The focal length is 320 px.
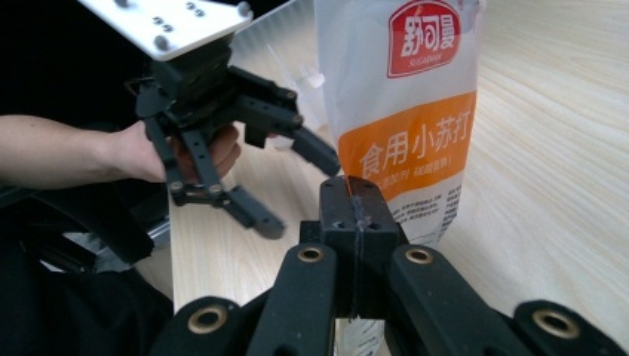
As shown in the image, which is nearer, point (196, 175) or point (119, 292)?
point (196, 175)

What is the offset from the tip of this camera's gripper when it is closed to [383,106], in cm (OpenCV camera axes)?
(1.2, -2.9, -1.3)

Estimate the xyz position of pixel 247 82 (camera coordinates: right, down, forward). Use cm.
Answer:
(-4.9, -7.0, 23.7)

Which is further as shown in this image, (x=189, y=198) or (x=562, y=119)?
(x=562, y=119)

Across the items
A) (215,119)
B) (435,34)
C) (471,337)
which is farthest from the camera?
(215,119)

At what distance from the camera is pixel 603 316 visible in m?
0.17

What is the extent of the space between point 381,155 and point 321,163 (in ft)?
0.41

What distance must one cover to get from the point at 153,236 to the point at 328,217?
1.46 m

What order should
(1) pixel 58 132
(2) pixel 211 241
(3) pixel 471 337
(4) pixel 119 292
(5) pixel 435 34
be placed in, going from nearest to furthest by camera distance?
(3) pixel 471 337 < (5) pixel 435 34 < (2) pixel 211 241 < (1) pixel 58 132 < (4) pixel 119 292

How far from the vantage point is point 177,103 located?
207 millimetres

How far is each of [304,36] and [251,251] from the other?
0.29 metres

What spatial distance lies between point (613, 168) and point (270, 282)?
25.6 centimetres

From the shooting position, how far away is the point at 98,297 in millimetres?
362

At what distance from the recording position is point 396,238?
0.248 ft

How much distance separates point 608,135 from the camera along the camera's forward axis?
23.3 cm

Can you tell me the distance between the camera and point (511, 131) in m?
0.27

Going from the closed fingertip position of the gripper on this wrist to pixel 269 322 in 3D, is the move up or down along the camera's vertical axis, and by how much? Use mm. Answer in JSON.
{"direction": "down", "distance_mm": 17}

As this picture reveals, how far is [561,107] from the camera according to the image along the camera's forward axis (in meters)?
0.26

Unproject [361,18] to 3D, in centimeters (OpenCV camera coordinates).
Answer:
(1.2, -4.1, 8.2)

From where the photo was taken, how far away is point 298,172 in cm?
32.9

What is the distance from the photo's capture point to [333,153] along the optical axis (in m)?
0.23

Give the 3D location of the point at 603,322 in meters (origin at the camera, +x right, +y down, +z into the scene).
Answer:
(0.151, 0.076, 0.168)

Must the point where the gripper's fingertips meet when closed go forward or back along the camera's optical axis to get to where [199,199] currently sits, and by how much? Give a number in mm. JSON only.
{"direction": "forward", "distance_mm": 83}

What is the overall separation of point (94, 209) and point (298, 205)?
39.0cm

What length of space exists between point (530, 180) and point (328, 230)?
0.717 feet

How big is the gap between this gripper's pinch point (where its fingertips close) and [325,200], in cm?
2.1

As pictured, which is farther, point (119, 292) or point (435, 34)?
point (119, 292)
